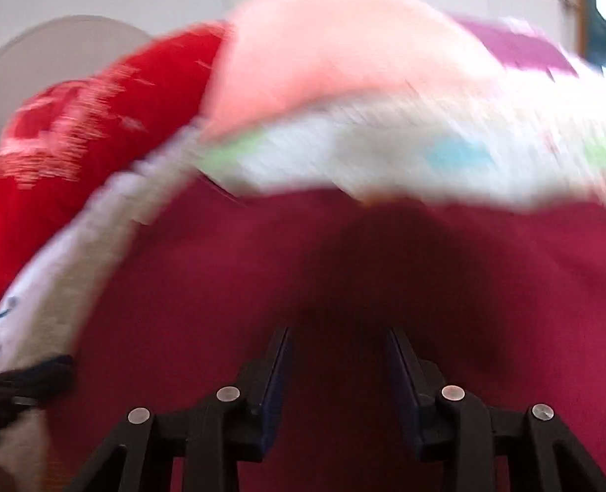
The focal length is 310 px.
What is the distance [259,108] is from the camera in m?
0.35

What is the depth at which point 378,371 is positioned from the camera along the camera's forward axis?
0.387ft

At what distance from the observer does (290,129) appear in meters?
0.34

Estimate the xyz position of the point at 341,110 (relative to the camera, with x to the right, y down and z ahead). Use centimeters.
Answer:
(4.3, -16.4, 34.1)

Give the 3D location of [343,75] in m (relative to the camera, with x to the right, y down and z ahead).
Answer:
(0.045, -0.208, 0.329)

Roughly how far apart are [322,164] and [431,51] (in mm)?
219

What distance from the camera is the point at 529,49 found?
0.38 m

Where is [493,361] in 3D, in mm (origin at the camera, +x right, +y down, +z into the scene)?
(77, 47, 100)

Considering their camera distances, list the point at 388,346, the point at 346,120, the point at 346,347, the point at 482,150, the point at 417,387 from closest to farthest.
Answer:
the point at 417,387
the point at 388,346
the point at 346,347
the point at 482,150
the point at 346,120

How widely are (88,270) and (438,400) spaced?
13.64 inches

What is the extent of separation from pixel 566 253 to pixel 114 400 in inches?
11.10

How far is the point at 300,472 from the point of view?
101 millimetres

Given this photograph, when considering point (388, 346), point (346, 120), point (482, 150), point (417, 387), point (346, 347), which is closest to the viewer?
point (417, 387)

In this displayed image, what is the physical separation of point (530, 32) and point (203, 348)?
0.92 m

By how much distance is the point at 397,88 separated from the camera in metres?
0.34

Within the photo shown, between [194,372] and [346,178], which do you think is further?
[346,178]

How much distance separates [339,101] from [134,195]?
298 mm

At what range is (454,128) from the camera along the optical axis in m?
0.26

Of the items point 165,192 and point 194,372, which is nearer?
point 194,372

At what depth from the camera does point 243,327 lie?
0.15 meters

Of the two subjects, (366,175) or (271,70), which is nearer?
(366,175)

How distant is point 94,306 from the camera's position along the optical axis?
0.20 m

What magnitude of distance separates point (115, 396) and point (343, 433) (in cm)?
13.8
